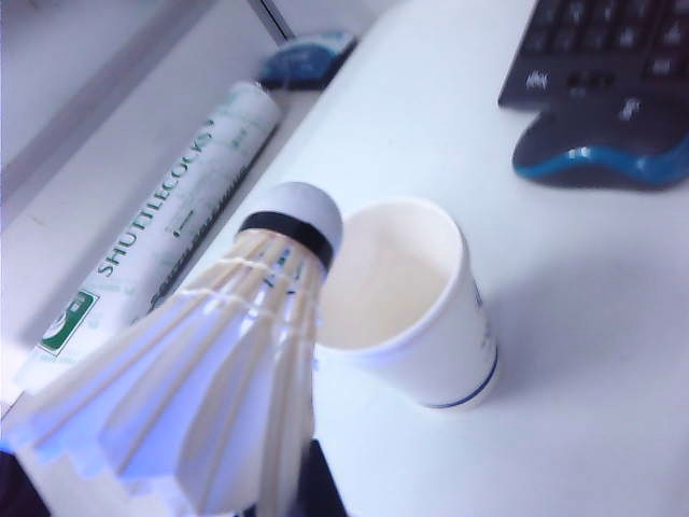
Q1. Is the point at 510,19 nearer to the point the photo was taken from than the shuttlecock tube seen at 163,232? Yes or no?
A1. Yes

Q2. If I'm looking through this camera, how far away is the point at 406,58? [metres]
A2. The point at 406,58 sits about 0.45 m away.

Q3. Find the depth of the point at 651,428. [metres]
A3. The camera is 0.19 m from the point at 651,428.

Q4. The point at 570,97 is how far from the shuttlecock tube seen at 163,232? [metres]
A4. Estimated: 0.39 m.

